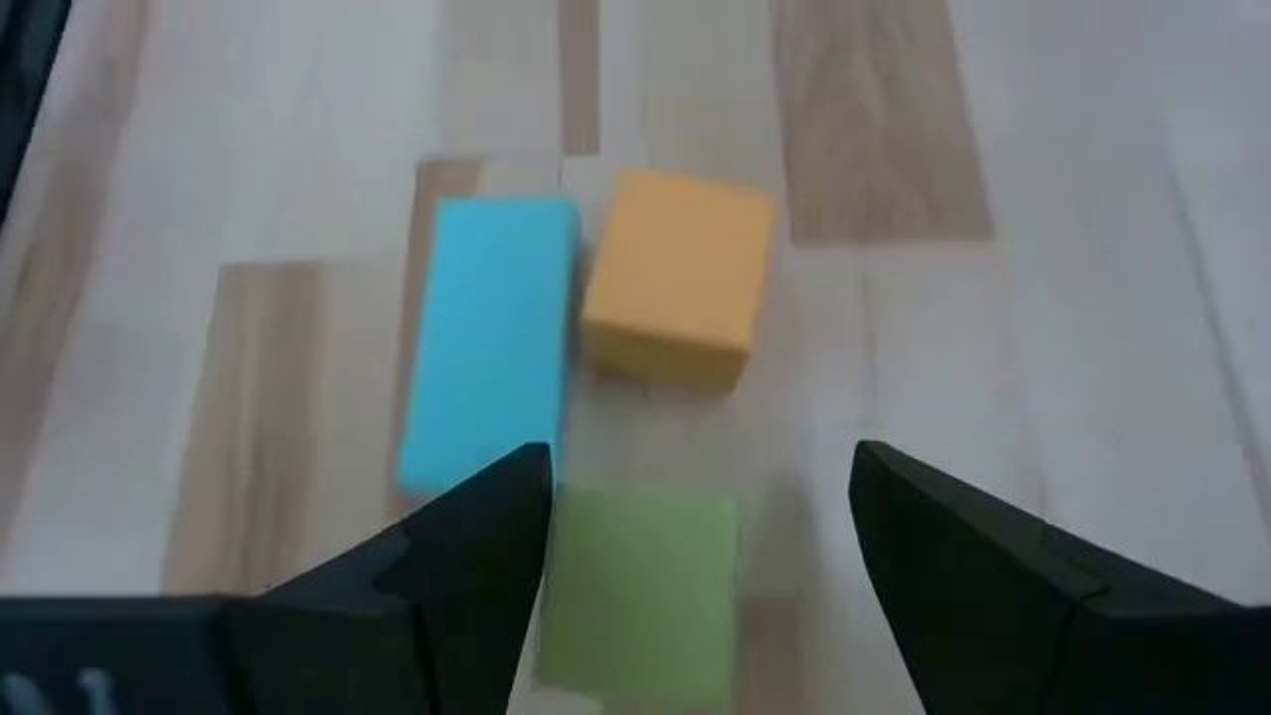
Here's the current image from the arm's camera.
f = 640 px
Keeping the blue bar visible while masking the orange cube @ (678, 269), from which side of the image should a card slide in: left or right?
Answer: right
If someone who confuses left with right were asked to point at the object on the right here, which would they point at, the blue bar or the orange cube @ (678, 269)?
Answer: the blue bar
